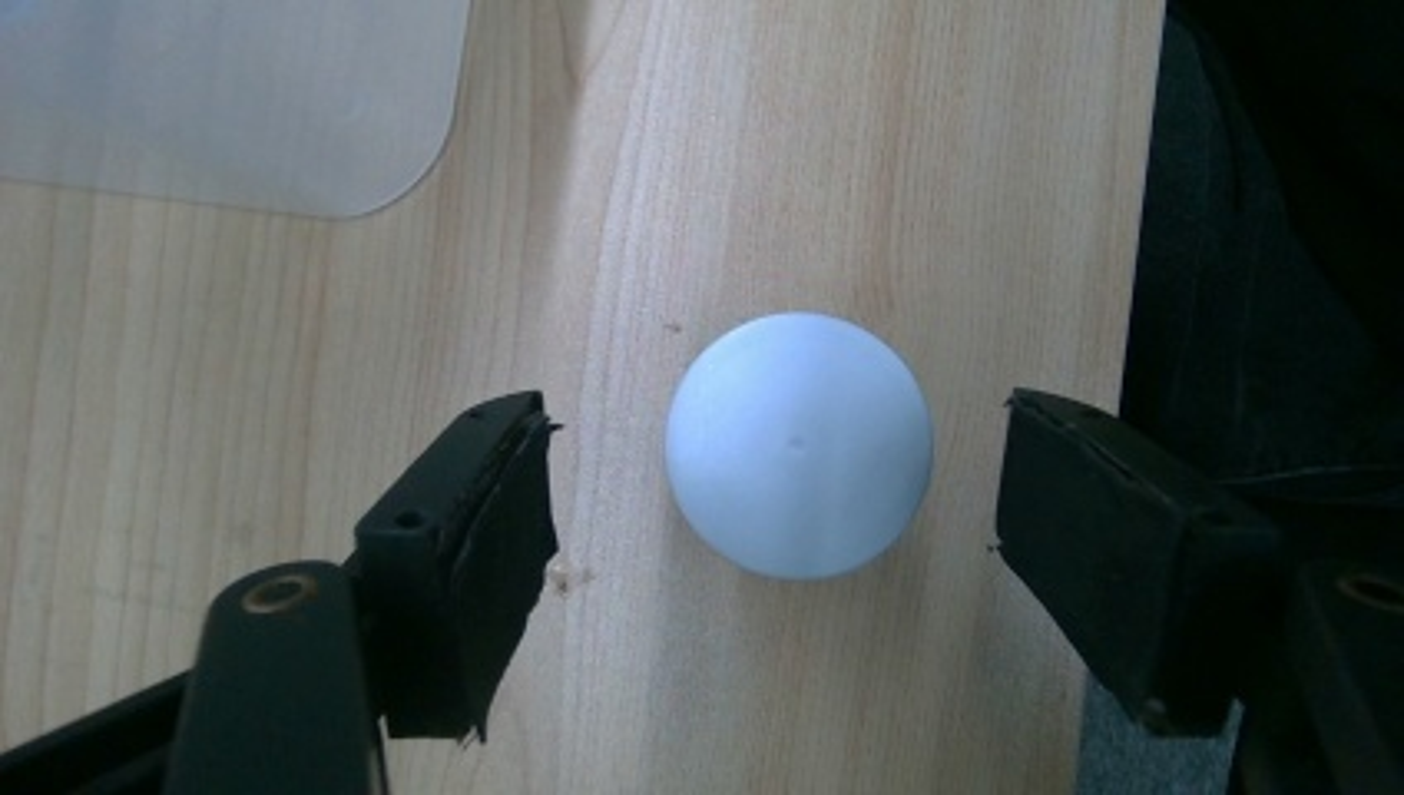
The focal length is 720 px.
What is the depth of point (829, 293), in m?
0.160
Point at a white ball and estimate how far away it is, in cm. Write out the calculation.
Position in the image: (802, 435)
Edge pixels: (667, 447), (932, 447)
Span in the image = 932 - 667 = 265 px
Actual span ≈ 4.0 cm
Depth = focal length · actual span / span in the image = 720 · 4.0 / 265 = 10.9 cm
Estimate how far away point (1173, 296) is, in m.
0.238
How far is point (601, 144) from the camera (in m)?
0.167
